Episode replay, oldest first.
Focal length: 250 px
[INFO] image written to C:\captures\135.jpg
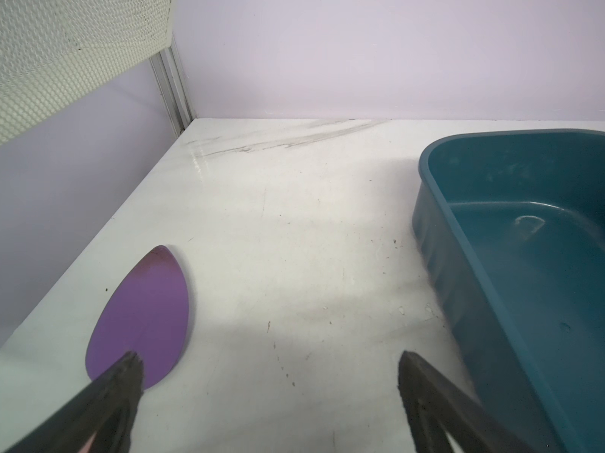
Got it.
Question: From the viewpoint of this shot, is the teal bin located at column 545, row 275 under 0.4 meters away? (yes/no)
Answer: yes

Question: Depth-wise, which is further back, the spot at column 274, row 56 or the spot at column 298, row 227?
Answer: spot at column 274, row 56

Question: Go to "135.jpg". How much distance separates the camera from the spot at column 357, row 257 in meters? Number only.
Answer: 0.222

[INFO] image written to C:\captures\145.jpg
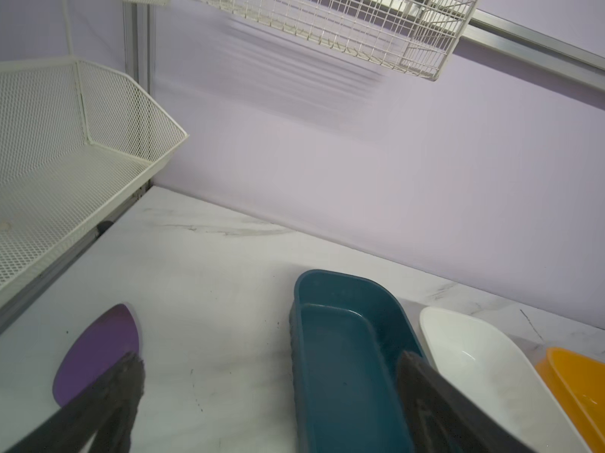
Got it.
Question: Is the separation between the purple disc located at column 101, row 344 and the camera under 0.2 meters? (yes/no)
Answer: no

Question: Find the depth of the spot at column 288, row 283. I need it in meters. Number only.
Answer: 0.430

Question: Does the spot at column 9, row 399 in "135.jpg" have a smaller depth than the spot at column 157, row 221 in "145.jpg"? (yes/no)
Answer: yes

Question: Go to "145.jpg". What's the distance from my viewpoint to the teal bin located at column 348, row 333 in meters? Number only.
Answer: 0.395

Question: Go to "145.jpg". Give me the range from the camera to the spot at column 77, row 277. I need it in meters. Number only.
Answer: 0.307

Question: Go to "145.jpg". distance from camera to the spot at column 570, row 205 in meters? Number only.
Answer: 0.537

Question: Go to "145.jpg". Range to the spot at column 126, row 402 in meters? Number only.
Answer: 0.078

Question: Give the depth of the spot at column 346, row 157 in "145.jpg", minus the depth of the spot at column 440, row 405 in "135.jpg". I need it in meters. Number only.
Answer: 0.417

